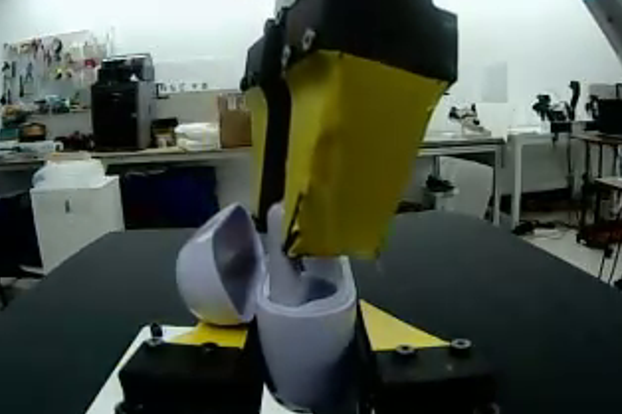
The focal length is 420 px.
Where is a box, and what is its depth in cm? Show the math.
Pixel: (234, 115)
Endpoints: (232, 93), (236, 146)
Size in pixels = sqrt((236 - 232)^2 + (146 - 93)^2) = 53 px
Physical size: about 32.7 cm
Distance from the camera = focal length * physical size / size in pixels = 420 * 32.7 / 53 = 259.1 cm
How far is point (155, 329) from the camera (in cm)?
33.7
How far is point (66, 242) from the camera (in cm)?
195.1
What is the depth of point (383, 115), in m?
0.068
